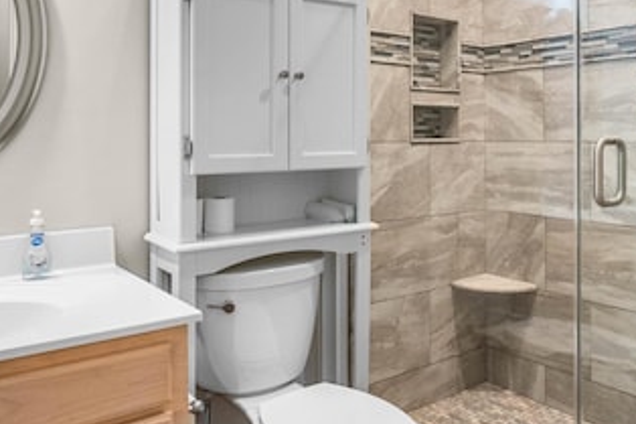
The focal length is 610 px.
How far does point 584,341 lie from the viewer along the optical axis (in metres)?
2.40

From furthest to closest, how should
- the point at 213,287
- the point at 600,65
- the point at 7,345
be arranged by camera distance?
the point at 600,65
the point at 213,287
the point at 7,345

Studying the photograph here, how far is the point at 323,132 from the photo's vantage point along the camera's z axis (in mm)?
1974

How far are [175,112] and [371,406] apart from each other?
98 centimetres

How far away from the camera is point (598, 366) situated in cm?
240

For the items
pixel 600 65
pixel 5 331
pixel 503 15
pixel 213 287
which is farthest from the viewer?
pixel 503 15

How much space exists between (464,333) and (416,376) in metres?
0.31

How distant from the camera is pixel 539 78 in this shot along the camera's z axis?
2535 millimetres

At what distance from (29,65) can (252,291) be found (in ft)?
2.92

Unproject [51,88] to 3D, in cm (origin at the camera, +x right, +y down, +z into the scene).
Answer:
(-75, -35, 163)

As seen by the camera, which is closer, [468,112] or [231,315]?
[231,315]

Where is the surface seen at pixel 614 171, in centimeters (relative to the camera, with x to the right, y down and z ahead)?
(103, -15, 222)

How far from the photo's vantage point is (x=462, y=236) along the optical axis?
8.91ft

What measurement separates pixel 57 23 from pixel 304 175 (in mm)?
975

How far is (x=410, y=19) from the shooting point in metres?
2.44

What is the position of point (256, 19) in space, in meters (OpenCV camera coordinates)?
(-0.19, -0.58, 1.76)

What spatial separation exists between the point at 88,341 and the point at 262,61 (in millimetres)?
954

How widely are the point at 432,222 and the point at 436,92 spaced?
1.80ft

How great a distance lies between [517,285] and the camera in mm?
2708

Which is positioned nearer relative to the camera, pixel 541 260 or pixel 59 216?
pixel 59 216

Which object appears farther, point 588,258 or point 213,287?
point 588,258

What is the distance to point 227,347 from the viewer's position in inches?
71.2

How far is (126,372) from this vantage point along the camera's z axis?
1292 mm
